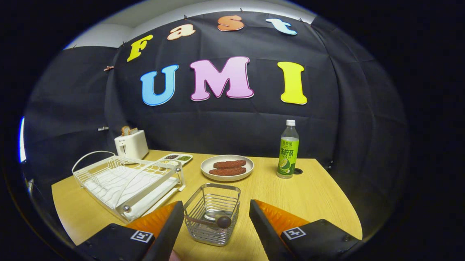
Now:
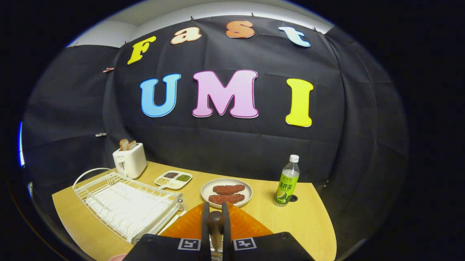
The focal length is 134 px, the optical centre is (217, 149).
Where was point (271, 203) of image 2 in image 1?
[274, 176]
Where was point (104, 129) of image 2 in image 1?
[107, 123]
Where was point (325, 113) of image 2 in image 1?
[319, 91]
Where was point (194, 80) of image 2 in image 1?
[191, 69]
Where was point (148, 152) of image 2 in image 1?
[150, 140]
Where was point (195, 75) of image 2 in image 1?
[191, 64]
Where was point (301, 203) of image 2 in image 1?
[308, 176]
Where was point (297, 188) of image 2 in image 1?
[300, 161]
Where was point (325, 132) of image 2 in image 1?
[321, 109]
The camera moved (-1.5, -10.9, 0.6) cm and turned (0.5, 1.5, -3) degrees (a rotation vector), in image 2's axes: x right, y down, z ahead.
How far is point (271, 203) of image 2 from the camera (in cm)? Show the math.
In image 1: (274, 176)
Lens distortion: too large to triangulate
Estimated depth ≈ 42.2 cm
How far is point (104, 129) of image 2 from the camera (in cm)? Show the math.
In image 1: (107, 123)
Lens distortion: too large to triangulate
Estimated depth ≈ 88.5 cm
